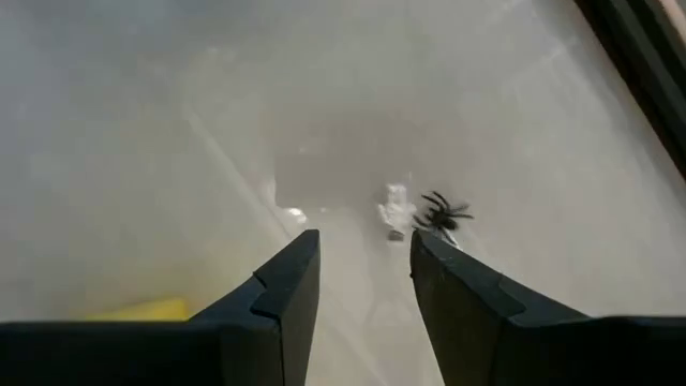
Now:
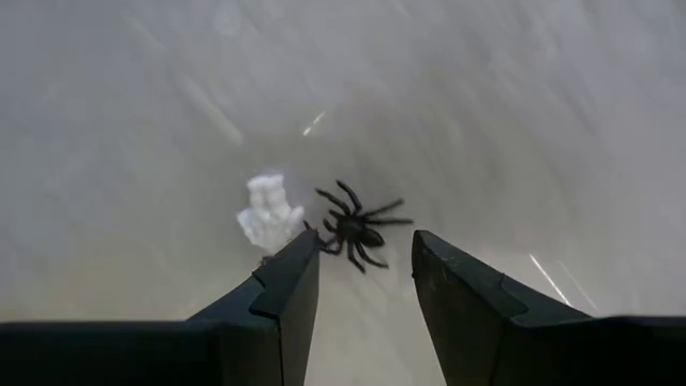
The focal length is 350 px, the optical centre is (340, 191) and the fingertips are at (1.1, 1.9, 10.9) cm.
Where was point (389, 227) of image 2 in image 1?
[460, 219]
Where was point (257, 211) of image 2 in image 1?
[392, 204]
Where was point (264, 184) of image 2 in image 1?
[398, 188]
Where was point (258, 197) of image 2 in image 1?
[393, 196]
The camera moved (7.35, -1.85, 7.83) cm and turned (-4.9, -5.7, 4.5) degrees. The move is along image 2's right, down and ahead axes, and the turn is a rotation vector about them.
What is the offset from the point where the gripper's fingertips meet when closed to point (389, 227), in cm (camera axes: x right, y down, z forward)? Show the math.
Same point in image 1: (460, 219)
Lens distortion: small
Corrected for the turn = (460, 219) rotated by (4.9, 5.7, -4.5) degrees = (501, 178)
Parallax in x = 501 - 389 = 112 px
Pixels from centre = 501 - 340 = 161 px
Depth = (focal length * move right - pixels from centre * move ahead) / parallax = (350 * 7.35 - 161 * 7.83) / 112 = (2572.5 - 1260.63) / 112 = 1311.87 / 112 = 11.7 cm
Right of the camera = (x - centre x) * depth / focal length = (389 - 340) * 11.7 / 350 = 1.6 cm
Down from the camera = (y - centre y) * depth / focal length = (227 - 191) * 11.7 / 350 = 1.2 cm
From the fingertips = (right, down, depth) - fingertips = (1.6, 1.2, 11.7) - (1.1, 1.9, 10.9) = (0.5, -0.7, 0.8) cm
Between the fingers? maybe
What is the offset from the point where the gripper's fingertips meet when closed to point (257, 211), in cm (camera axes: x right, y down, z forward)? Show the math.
Same point in image 1: (392, 204)
Lens distortion: small
Corrected for the turn = (392, 204) rotated by (4.9, 5.7, -4.5) degrees = (428, 168)
Parallax in x = 428 - 257 = 171 px
Pixels from centre = 428 - 340 = 88 px
Depth = (focal length * move right - pixels from centre * move ahead) / parallax = (350 * 7.35 - 88 * 7.83) / 171 = (2572.5 - 689.04) / 171 = 1883.46 / 171 = 11.0 cm
Right of the camera = (x - centre x) * depth / focal length = (257 - 340) * 11.0 / 350 = -2.6 cm
Down from the camera = (y - centre y) * depth / focal length = (211 - 191) * 11.0 / 350 = 0.6 cm
From the fingertips = (right, down, depth) - fingertips = (-2.6, 0.6, 11.0) - (1.1, 1.9, 10.9) = (-3.7, -1.3, 0.1) cm
Between the fingers? maybe
